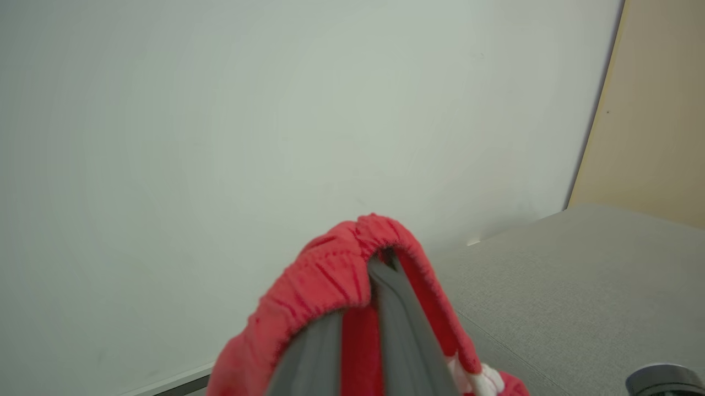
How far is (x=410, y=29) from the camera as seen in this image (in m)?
0.67

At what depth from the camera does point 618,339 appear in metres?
0.40

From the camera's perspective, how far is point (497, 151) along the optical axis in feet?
3.31

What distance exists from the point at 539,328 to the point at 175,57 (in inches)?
30.87

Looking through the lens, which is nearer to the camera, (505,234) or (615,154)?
(505,234)

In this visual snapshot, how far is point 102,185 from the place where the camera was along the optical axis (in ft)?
1.51

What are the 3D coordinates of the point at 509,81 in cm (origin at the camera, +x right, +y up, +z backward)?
(54.8, 45.0, -92.0)

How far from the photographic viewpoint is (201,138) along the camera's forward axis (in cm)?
51.8

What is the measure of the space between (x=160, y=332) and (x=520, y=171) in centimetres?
135.6

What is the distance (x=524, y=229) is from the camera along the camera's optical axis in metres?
0.78

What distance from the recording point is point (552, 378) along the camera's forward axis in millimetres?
383

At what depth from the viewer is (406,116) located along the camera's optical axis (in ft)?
2.45

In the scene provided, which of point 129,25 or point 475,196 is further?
point 475,196

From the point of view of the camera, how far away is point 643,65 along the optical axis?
1051mm

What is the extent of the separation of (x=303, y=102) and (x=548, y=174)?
4.170ft

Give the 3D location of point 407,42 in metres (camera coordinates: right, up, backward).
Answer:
(0.143, 0.431, -0.678)

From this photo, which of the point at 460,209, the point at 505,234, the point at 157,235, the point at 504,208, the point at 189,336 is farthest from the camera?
the point at 504,208

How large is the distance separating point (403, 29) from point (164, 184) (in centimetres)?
65.4

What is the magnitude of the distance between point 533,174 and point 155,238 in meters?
1.41

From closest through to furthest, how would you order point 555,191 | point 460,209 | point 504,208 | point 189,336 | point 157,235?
point 157,235 < point 189,336 < point 460,209 < point 504,208 < point 555,191

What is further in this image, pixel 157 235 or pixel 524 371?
pixel 157 235

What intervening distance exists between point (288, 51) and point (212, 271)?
0.51 meters

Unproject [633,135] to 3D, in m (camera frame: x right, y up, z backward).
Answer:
(1.252, 0.336, -1.134)
